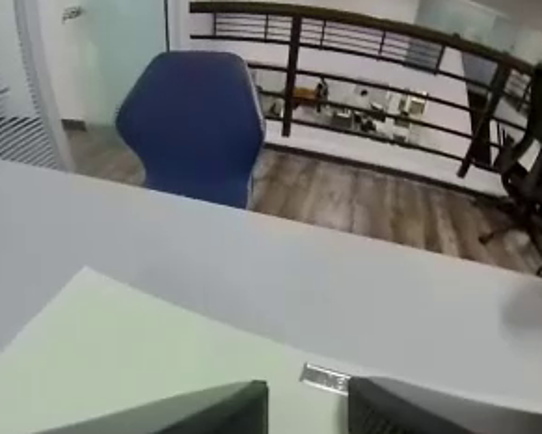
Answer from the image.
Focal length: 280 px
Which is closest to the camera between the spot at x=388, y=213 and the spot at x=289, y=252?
The spot at x=289, y=252.
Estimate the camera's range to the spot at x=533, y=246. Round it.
Around 1.5 m.
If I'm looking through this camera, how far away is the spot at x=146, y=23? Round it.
Around 1.4 m.
